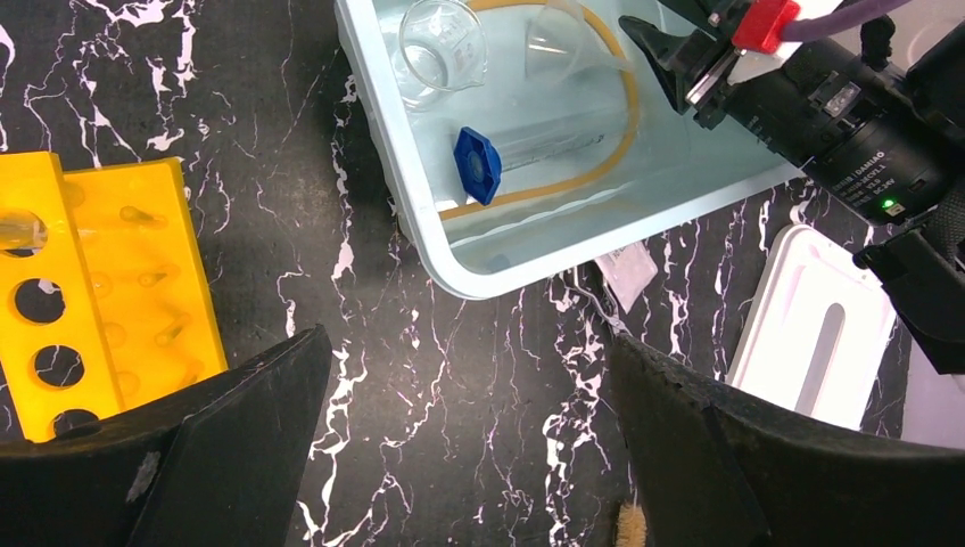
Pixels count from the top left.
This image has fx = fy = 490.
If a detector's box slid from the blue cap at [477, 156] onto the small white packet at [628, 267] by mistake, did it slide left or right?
Right.
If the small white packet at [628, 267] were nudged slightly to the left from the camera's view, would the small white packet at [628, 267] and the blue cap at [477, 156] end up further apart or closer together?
Closer together.
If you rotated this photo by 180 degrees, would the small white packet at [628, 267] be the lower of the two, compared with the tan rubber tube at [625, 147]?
No.
